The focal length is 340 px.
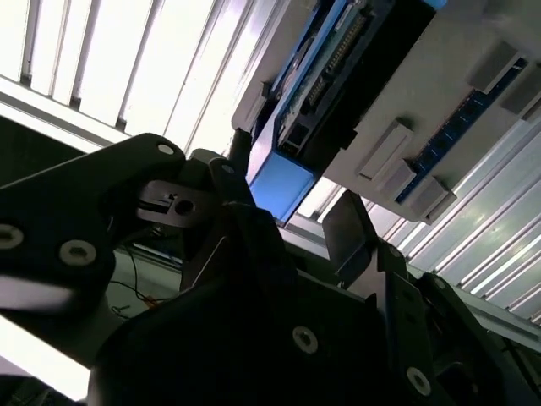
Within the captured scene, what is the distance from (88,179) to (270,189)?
0.237 ft

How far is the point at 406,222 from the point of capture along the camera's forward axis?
334mm

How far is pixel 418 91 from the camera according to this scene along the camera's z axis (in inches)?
10.21

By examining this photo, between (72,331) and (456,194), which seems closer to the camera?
(72,331)

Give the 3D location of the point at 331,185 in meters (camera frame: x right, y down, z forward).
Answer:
(0.058, -0.014, 0.314)

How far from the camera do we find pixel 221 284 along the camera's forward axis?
7.6 centimetres

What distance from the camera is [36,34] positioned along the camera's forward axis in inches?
9.87

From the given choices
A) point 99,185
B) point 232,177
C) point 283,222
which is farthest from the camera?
point 283,222

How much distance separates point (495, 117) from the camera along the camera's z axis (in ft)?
0.881

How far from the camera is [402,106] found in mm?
265

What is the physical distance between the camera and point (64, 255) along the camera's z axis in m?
0.062

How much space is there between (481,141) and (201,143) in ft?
0.785

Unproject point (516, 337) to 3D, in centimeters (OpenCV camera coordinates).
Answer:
(31.6, 17.5, 42.5)

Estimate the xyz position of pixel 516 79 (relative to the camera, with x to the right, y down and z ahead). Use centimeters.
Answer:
(18.6, -9.2, 24.9)

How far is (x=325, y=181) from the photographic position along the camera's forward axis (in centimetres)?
31.2

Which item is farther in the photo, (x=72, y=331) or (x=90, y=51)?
(x=90, y=51)

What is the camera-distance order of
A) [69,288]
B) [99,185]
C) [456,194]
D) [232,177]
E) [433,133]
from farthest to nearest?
1. [456,194]
2. [433,133]
3. [232,177]
4. [99,185]
5. [69,288]

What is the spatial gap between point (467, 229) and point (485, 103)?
0.146 metres

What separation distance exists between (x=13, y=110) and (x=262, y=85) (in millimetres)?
213

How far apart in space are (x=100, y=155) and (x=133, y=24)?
0.671 feet

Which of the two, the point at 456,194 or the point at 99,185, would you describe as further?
the point at 456,194

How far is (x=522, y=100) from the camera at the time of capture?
24.6 centimetres
